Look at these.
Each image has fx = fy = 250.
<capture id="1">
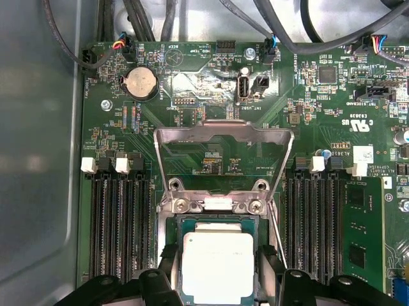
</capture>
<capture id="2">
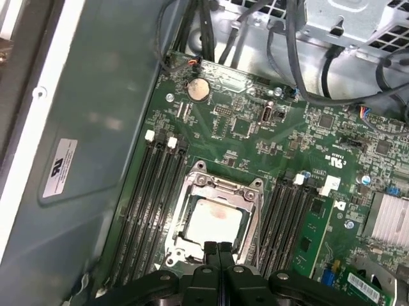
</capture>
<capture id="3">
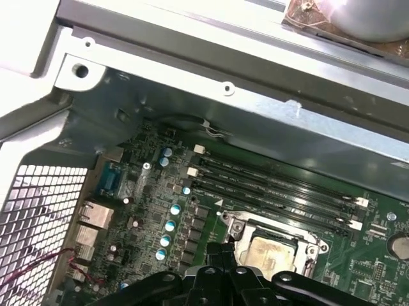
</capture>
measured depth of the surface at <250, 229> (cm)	22.1
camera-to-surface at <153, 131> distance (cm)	23.4
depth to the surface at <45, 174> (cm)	14.3
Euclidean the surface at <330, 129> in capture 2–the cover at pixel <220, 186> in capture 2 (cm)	11.6
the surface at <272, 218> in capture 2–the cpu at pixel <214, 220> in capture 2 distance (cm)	5.4
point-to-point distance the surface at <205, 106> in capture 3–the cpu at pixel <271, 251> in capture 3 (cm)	14.4
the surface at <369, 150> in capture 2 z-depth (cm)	23.5
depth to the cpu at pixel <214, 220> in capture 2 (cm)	22.7
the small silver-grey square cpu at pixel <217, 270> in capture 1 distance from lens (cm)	15.1
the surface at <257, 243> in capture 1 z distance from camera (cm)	15.9
